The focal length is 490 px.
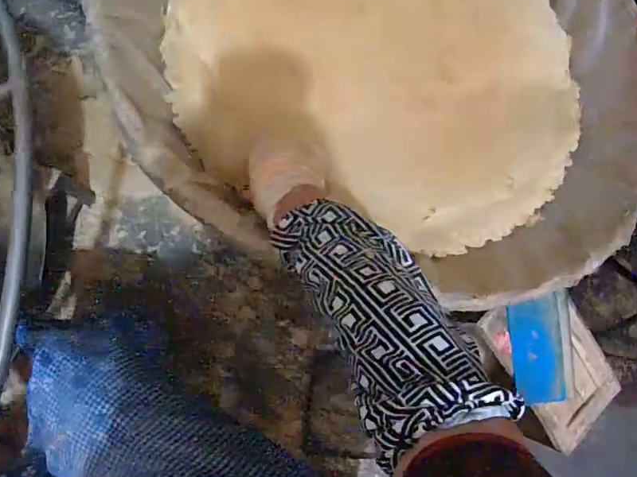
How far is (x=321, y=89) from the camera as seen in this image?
616 mm

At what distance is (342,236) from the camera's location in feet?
1.322

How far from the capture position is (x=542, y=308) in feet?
1.905

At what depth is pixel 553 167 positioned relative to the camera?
2.096ft

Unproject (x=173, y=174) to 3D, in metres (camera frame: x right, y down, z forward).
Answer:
(-0.136, -0.064, 0.449)

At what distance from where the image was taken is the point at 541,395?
568mm

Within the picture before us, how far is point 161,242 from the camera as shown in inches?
33.98

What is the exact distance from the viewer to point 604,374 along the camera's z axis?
60.9 centimetres

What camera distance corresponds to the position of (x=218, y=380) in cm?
80.7

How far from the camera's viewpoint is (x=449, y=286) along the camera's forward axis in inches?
22.15

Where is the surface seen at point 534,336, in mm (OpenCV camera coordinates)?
(278, 115, 576)
